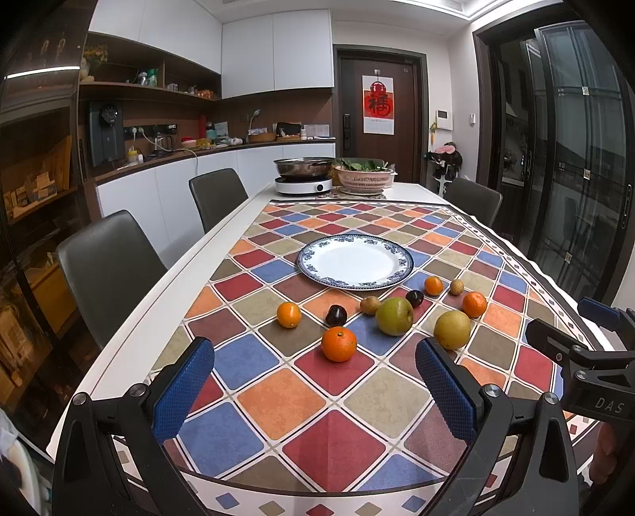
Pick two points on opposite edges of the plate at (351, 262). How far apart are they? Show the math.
Real size ≈ 21.5 cm
Opposite edges: (297, 262), (413, 262)
Apparent size = 413 − 297 = 116 px
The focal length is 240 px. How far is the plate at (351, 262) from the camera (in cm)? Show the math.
Depth = focal length × real size / apparent size = 240 × 21.5 / 116 = 44.5 cm
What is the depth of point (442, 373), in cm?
7.9
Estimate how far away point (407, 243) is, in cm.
53.6
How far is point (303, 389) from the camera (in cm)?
22.9
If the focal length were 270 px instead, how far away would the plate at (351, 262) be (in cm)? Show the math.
Depth = focal length × real size / apparent size = 270 × 21.5 / 116 = 50.0 cm
